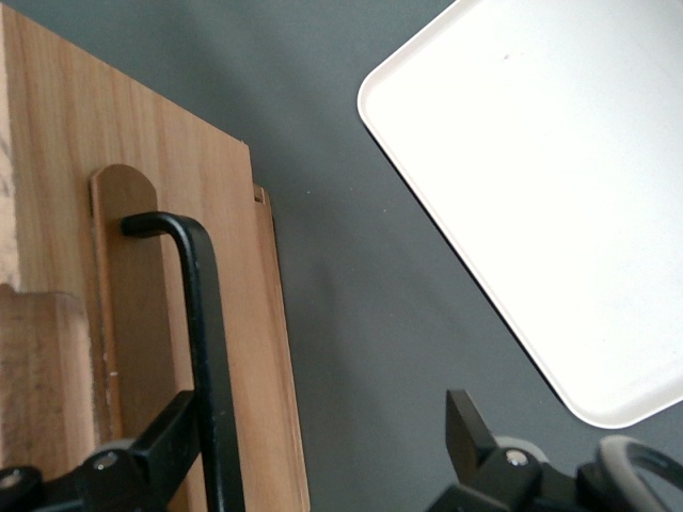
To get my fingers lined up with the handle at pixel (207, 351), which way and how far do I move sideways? left by 3.6 centimetres
